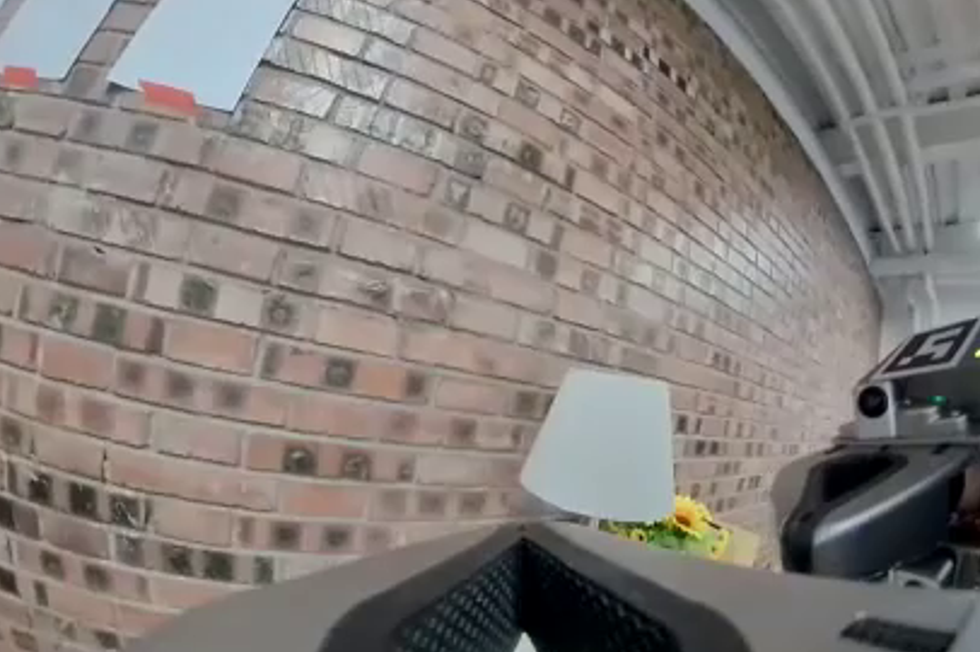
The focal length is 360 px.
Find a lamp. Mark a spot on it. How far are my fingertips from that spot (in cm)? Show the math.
Where the fingertips would meet: pixel (534, 510), depth: about 11.0 cm
Lamp: pixel (599, 445), depth: about 41.1 cm
Forward = object depth - fingertip depth = 41.1 - 11.0 = 30.1 cm
Right of the fingertips: about 9.7 cm
Down from the fingertips: about 6.7 cm
Straight-line distance = sqrt(forward^2 + right^2 + down^2) = sqrt(30.1^2 + 9.7^2 + 6.7^2) = 32.3 cm
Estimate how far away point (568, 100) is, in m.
0.632
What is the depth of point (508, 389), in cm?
59.0
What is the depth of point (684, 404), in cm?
82.9
